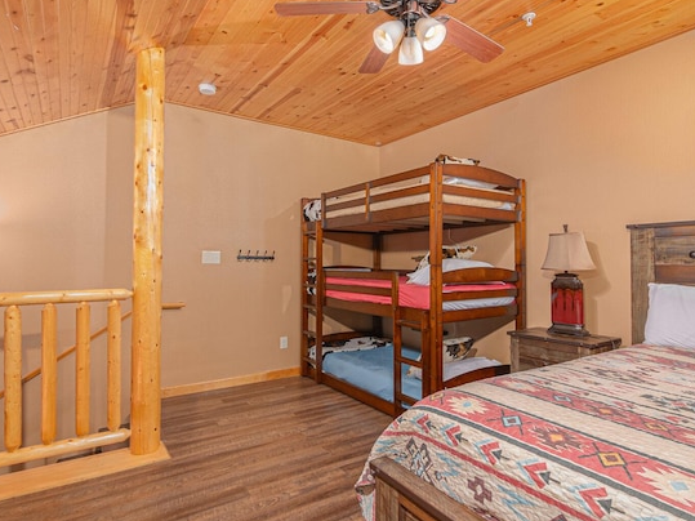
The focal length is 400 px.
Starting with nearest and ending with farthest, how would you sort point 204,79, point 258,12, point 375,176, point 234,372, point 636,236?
1. point 258,12
2. point 636,236
3. point 204,79
4. point 234,372
5. point 375,176

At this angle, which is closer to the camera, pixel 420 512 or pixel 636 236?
pixel 420 512

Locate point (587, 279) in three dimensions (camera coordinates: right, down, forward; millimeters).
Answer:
(1752, 138, 2888)

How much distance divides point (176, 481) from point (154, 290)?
107 centimetres

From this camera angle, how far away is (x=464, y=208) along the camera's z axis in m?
2.80

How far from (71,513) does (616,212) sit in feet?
11.8

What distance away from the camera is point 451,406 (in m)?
1.31

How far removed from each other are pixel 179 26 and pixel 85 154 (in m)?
1.74

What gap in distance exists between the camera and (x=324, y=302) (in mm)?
3860

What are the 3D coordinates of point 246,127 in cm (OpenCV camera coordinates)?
(-99, -132, 398)

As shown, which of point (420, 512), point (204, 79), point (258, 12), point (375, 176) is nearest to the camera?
point (420, 512)

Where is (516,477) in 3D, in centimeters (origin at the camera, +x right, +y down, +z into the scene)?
(43, 56, 101)

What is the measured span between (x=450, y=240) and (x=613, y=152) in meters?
1.53

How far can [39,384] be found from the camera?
3279 mm

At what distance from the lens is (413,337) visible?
171 inches

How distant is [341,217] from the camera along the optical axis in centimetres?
360

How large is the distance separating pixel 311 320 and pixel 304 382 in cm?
63

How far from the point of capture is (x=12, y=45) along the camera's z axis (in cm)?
206

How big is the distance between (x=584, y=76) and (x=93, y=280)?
13.8 feet

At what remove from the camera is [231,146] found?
3894 millimetres

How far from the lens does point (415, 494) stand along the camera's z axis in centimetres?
123

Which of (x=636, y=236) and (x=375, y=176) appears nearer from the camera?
(x=636, y=236)

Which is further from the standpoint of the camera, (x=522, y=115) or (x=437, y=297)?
(x=522, y=115)
